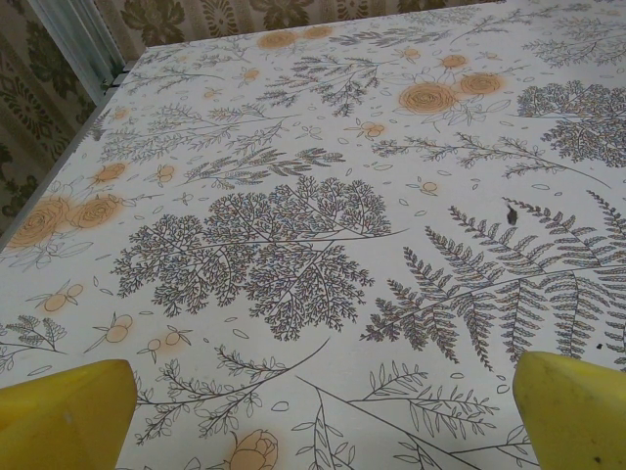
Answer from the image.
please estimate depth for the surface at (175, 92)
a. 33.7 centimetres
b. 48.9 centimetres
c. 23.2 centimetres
a
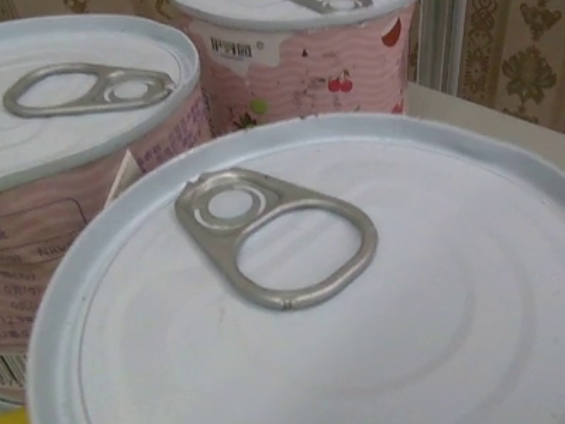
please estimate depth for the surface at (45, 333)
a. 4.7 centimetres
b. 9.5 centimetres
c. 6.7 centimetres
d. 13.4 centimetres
c
